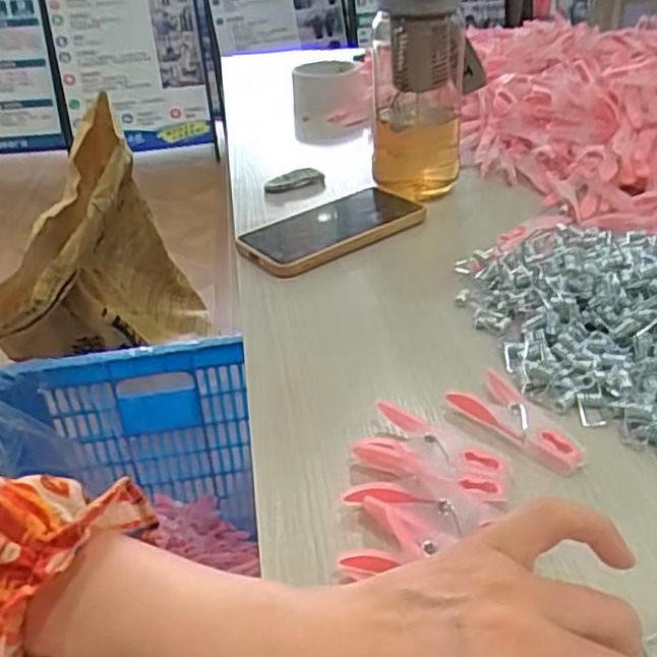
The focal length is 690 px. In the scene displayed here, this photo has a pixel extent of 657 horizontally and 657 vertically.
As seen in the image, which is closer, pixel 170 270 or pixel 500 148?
pixel 500 148

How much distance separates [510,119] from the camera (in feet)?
2.38

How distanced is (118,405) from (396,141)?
669mm

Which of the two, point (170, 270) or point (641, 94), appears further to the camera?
point (170, 270)

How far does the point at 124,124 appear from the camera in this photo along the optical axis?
108.50 inches

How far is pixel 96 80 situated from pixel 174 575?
2777mm

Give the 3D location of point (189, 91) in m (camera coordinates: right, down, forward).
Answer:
(-0.546, -0.934, 2.727)

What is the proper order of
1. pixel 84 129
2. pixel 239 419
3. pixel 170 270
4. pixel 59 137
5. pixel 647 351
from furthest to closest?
pixel 59 137
pixel 170 270
pixel 84 129
pixel 239 419
pixel 647 351

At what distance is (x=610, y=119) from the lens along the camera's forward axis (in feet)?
2.14

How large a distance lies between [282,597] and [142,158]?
2741mm

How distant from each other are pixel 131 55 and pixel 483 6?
134.3 cm

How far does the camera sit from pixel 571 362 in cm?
41.1

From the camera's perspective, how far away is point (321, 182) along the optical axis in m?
0.67

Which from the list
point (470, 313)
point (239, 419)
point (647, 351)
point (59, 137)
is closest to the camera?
point (647, 351)

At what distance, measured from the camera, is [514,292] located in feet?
1.54

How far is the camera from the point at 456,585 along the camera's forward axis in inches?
8.61

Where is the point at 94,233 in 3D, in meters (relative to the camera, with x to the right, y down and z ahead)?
(-0.416, -0.169, 1.230)

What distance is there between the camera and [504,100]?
2.410 feet

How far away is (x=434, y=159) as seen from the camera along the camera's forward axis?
0.66 metres

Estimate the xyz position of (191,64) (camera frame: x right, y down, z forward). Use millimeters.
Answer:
(-539, -1040, 2732)

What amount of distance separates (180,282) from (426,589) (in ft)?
4.64

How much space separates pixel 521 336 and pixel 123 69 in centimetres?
262.2

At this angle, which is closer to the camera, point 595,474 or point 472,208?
point 595,474
